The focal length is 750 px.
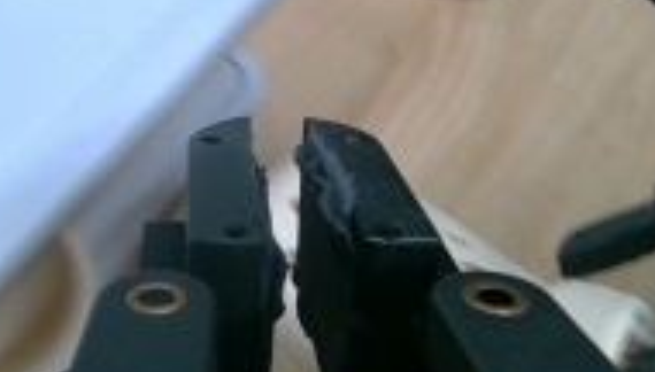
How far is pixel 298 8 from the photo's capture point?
0.40m

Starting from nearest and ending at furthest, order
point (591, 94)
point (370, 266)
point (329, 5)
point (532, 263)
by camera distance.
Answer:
point (370, 266) → point (532, 263) → point (329, 5) → point (591, 94)

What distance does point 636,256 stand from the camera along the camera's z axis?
302 millimetres

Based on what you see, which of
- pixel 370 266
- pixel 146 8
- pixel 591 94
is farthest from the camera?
pixel 591 94

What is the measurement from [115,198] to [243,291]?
0.23m

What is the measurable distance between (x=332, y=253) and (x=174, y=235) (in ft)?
0.06

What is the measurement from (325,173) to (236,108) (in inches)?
9.75

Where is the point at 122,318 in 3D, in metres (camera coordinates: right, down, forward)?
(-0.018, 0.012, 0.065)

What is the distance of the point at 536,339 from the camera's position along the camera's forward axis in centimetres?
6.8

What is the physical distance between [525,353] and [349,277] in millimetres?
21

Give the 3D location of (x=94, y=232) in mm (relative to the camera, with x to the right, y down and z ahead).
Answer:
(-90, 18, 279)

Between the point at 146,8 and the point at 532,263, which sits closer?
the point at 146,8

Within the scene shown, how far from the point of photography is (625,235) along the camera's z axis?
11.68 inches

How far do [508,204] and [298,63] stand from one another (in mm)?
127

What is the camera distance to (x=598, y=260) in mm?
300

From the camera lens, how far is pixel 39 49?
0.393 ft

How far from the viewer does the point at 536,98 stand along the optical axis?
443 mm

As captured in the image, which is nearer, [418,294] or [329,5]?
[418,294]

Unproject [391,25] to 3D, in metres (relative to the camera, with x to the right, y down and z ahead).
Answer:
(0.033, -0.088, 0.422)

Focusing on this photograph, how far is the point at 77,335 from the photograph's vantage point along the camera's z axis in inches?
8.11

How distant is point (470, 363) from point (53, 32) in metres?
0.09

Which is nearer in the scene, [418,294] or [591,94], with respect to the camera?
[418,294]

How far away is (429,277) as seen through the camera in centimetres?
8.0
